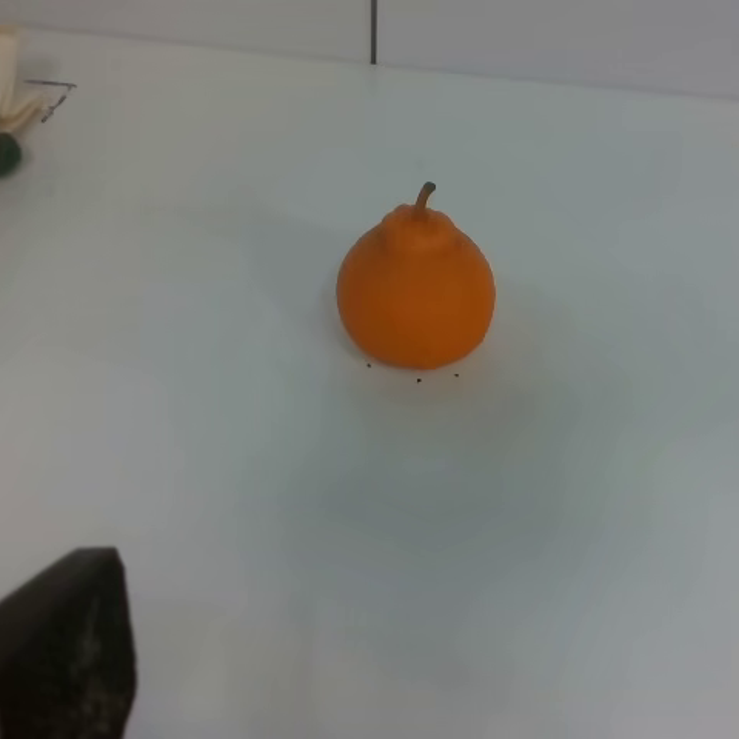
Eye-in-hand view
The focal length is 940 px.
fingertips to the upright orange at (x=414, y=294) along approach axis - 13 in
